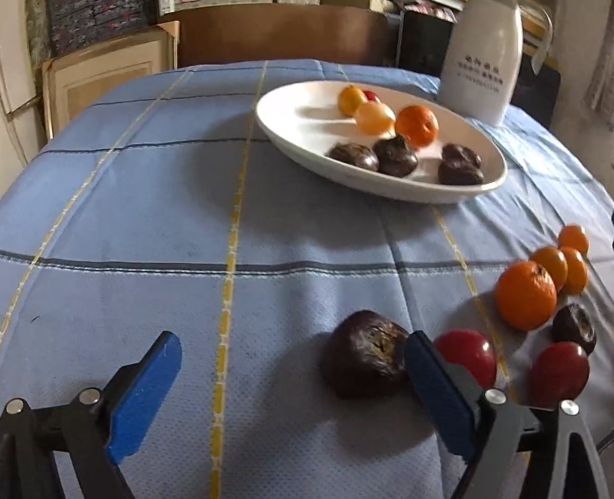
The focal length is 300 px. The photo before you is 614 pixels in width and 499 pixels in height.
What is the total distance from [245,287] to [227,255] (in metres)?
0.03

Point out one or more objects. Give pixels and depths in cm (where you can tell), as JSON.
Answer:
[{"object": "red fruit", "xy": [559, 368]}, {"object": "tablecloth", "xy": [151, 207], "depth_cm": 20.7}, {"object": "plate", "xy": [297, 115], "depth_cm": 31.1}, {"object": "dark fruit", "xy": [365, 368], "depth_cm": 11.7}]

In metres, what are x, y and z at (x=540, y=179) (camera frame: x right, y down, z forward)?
(0.331, -0.100, 0.319)

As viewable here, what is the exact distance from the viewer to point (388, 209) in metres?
0.23

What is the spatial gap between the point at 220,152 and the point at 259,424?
238 millimetres

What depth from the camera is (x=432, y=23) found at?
87.4cm

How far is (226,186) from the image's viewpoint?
9.08 inches

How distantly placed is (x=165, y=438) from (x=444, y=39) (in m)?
1.41

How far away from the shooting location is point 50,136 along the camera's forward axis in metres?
0.88

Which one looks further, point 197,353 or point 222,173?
point 222,173

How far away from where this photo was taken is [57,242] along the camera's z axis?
0.562ft

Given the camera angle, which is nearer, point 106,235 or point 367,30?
point 106,235

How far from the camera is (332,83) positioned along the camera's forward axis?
0.35m

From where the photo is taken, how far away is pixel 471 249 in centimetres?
20.3

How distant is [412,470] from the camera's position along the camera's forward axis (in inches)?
3.99

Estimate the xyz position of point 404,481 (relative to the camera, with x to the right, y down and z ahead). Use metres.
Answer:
(0.045, 0.102, 0.098)

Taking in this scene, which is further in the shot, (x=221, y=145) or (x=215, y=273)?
(x=221, y=145)
